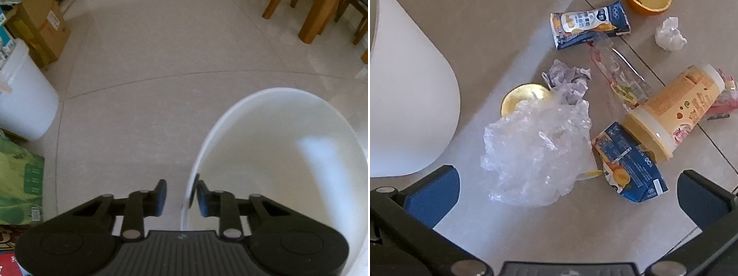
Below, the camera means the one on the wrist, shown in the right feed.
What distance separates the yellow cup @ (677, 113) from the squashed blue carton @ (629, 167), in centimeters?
9.6 cm
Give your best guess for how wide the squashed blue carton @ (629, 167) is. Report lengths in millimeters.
64 mm
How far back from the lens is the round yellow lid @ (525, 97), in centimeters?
44.6 cm
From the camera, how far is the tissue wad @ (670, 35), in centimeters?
47.1 cm
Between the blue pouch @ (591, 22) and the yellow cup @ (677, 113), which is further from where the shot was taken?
The blue pouch
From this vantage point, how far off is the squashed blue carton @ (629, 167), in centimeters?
43.2 cm
